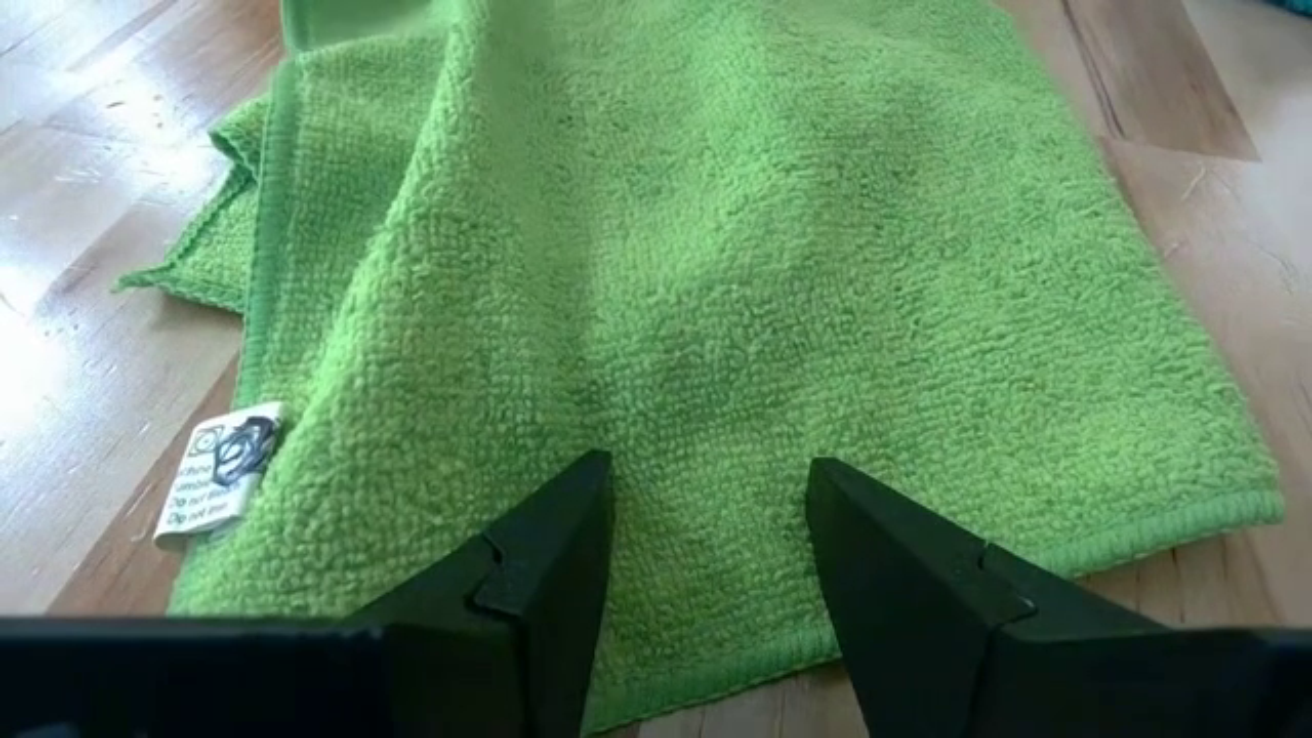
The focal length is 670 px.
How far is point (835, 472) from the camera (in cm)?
9.8
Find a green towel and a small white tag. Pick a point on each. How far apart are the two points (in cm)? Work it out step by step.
Green towel: pixel (722, 238), depth: about 13.3 cm
Small white tag: pixel (230, 447), depth: about 11.2 cm
Offset in the image plane: about 9.4 cm
Depth offset = 13.3 - 11.2 = 2.1 cm
Straight-line distance = sqrt(offset in the image plane^2 + depth offset^2) = sqrt(9.4^2 + 2.1^2) = 9.6 cm
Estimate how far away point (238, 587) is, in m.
0.090
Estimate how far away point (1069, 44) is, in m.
0.192
